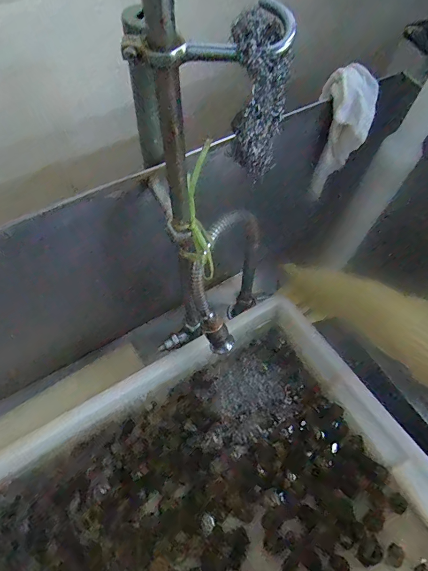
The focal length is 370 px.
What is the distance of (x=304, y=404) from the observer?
19.90 inches

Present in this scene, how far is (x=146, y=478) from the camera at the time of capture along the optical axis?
1.515ft

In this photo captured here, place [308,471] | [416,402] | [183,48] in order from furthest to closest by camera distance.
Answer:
[416,402] → [308,471] → [183,48]

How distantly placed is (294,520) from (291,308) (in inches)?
10.40

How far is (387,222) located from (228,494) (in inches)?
16.91

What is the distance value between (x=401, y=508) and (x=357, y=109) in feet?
1.586

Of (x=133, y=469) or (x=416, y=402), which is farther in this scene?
(x=416, y=402)

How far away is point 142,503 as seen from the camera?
450mm

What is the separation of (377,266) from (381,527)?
371 millimetres

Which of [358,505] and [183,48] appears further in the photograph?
[358,505]

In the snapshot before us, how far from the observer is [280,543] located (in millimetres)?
434

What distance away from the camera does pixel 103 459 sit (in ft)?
1.521

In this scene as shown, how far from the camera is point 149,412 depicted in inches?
19.33

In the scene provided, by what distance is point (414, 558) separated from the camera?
42.2cm

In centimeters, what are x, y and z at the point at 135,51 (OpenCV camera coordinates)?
(-4.4, -13.0, 20.4)

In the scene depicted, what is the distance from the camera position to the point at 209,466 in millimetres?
470

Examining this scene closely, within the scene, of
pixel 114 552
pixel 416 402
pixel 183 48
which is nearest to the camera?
pixel 183 48

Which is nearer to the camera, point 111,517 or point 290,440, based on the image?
point 111,517

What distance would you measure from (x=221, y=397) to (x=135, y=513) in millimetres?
173

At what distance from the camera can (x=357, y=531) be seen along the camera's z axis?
1.442 feet

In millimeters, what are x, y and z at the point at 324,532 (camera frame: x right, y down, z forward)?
(133, 296, 438)

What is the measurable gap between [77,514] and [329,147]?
1.844ft

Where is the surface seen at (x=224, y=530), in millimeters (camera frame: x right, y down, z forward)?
(12, 295, 440)
